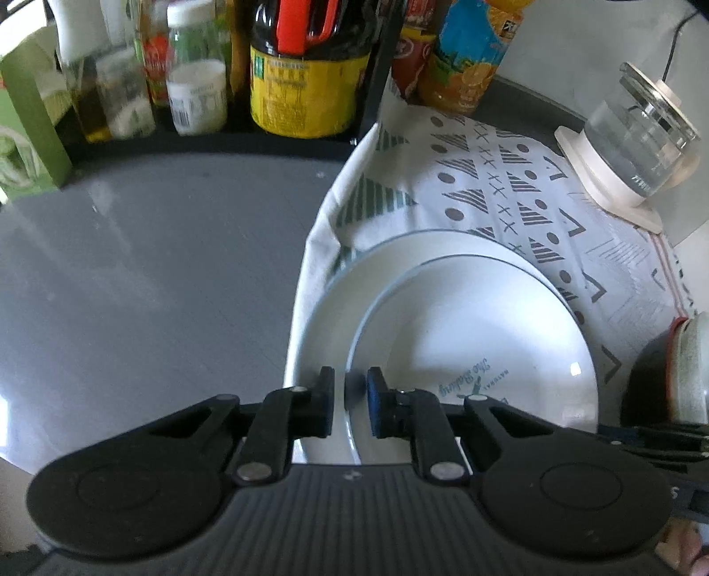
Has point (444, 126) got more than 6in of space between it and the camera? Yes.
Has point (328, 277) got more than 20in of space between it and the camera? No.
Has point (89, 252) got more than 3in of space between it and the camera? Yes.
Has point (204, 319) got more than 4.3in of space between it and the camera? Yes.
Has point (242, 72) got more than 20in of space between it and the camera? No.
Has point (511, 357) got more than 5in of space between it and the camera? Yes.
